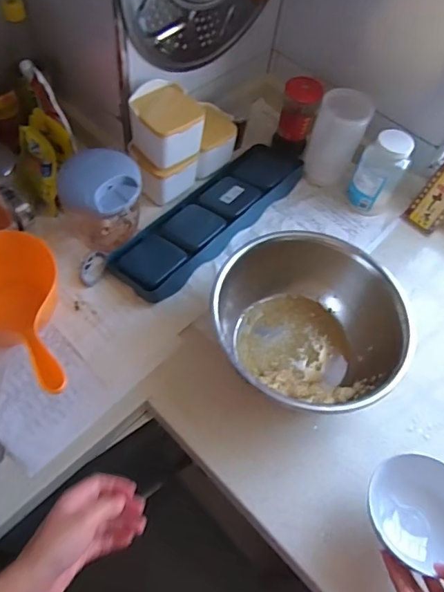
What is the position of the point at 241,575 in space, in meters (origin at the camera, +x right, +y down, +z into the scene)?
(0.045, 0.682, 1.177)

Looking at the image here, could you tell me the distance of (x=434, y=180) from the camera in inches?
31.89

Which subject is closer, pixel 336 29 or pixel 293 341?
pixel 293 341

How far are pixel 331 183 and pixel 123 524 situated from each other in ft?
2.16

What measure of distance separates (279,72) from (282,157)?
8.07 inches

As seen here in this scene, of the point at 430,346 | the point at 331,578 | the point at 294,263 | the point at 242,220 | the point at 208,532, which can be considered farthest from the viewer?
the point at 430,346

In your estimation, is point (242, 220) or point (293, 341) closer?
point (293, 341)

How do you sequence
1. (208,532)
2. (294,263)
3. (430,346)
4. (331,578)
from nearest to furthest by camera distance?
1. (331,578)
2. (294,263)
3. (208,532)
4. (430,346)

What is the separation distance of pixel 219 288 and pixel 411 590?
1.254ft

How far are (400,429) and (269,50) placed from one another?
722 mm

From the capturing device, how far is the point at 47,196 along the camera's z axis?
775 millimetres

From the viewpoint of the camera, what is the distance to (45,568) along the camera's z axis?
0.40 meters

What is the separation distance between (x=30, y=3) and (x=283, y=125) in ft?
1.57

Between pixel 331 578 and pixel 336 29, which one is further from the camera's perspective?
pixel 336 29

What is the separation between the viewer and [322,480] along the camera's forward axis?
624 millimetres

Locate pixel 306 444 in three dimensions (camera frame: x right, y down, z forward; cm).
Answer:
(11.2, 19.9, 65.0)

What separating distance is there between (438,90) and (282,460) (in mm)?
621

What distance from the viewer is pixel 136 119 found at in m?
0.71

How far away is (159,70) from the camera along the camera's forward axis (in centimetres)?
72.3

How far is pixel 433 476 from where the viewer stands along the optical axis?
1.832ft

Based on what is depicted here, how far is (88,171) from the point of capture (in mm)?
678

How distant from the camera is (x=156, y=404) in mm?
643

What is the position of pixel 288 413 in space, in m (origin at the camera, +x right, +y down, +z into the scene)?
(0.090, 0.161, 0.663)
